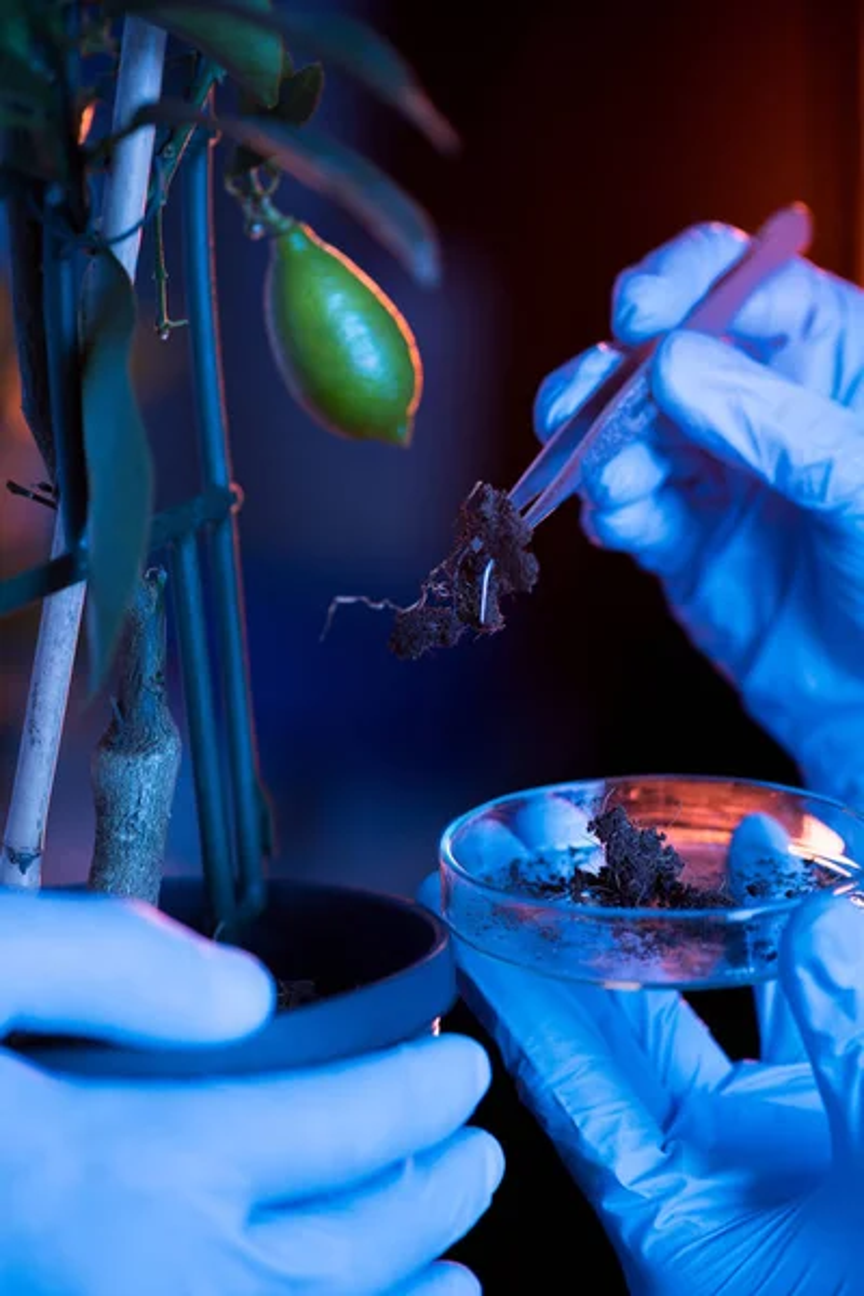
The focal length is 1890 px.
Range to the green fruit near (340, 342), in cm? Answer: 38.1 centimetres.
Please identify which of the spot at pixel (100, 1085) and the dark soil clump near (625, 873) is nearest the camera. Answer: The spot at pixel (100, 1085).
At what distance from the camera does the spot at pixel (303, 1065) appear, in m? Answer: 0.348 metres.
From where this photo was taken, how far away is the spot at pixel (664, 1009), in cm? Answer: 50.2 centimetres.
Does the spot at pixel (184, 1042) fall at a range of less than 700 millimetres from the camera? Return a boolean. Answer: True
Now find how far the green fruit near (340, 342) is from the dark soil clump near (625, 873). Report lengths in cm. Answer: 13.2 centimetres.
